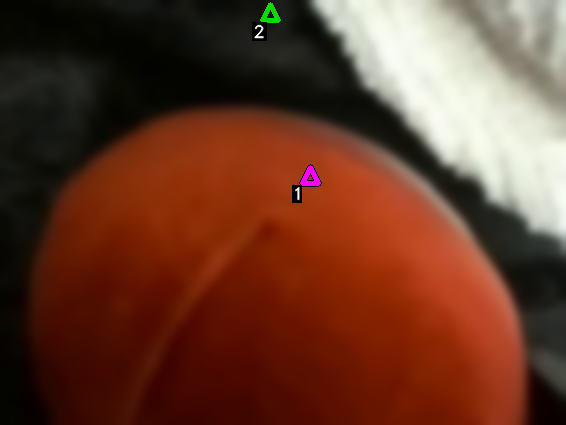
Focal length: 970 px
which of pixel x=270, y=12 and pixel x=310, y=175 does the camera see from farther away Pixel x=270, y=12
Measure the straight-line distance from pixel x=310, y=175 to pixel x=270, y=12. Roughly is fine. Roughly 4 cm
